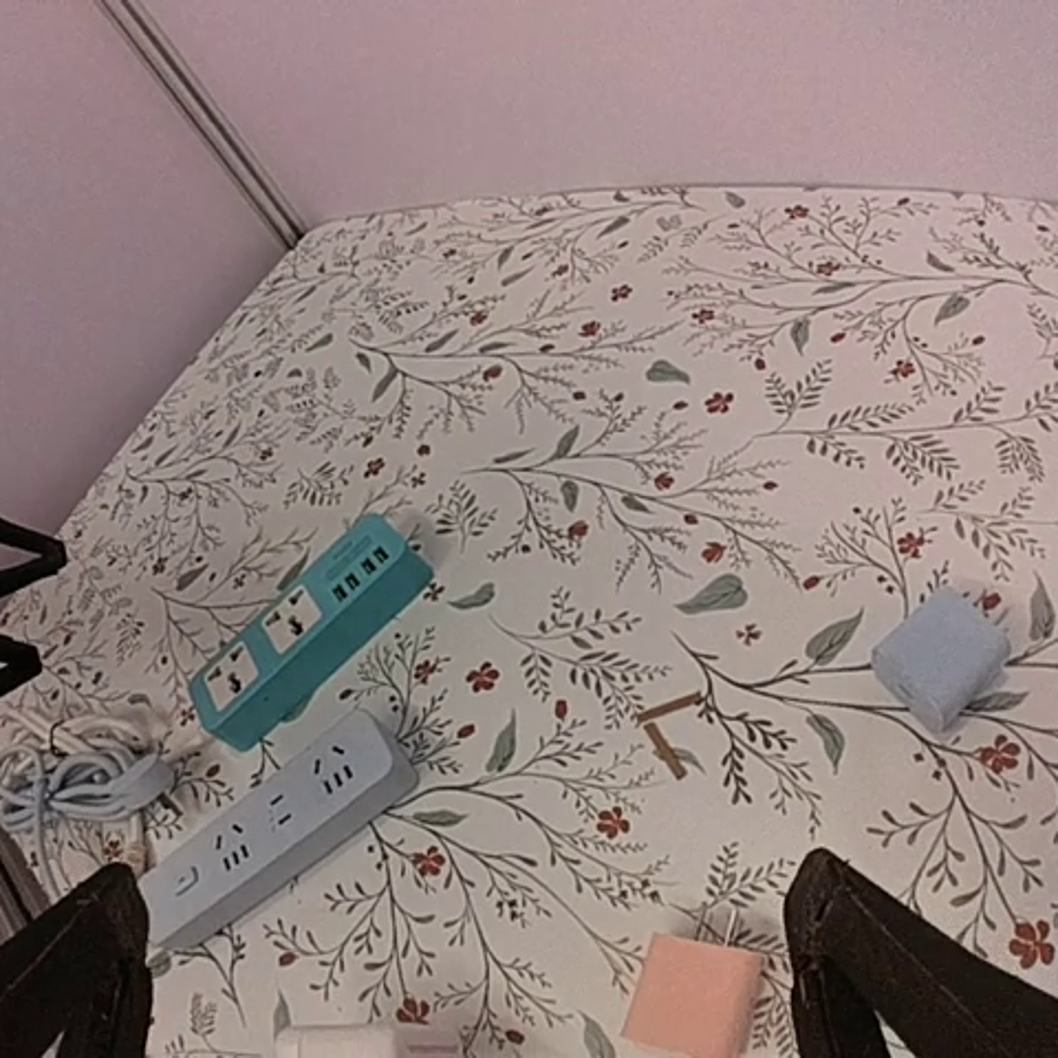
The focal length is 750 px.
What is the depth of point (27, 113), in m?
0.630
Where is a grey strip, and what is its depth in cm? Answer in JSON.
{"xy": [192, 89], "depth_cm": 74.2}
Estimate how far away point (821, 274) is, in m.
0.425
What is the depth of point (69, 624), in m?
0.603
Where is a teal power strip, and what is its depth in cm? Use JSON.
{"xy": [261, 682], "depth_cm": 40.0}
